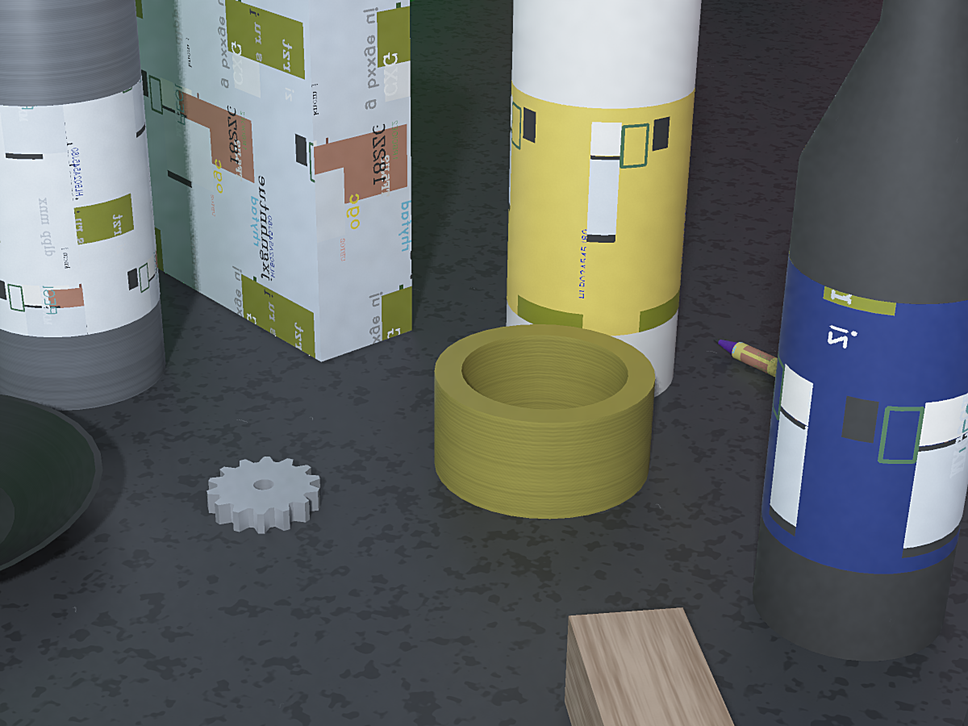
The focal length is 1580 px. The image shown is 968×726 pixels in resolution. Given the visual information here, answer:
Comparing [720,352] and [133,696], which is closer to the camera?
[133,696]

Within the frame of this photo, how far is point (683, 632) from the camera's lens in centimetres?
55.5

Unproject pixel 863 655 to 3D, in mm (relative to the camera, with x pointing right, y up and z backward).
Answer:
(145, -112, -604)

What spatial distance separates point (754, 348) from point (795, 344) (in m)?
0.261

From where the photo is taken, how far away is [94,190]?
73.7cm

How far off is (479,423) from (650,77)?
178 mm

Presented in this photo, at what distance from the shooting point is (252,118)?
2.666 ft

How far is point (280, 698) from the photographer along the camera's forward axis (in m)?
0.580

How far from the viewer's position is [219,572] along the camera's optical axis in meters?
0.653

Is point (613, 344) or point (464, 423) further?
point (613, 344)

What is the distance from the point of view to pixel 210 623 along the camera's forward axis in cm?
62.1

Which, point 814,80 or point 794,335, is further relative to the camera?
point 814,80

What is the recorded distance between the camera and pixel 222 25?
80.9cm

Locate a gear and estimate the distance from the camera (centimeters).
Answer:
(264,494), 69.0 centimeters

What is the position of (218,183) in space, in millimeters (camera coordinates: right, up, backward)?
(-145, 98, -857)

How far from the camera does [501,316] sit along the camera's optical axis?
88.6cm

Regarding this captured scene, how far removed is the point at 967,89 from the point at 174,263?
526 millimetres

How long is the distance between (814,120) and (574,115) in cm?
54.8
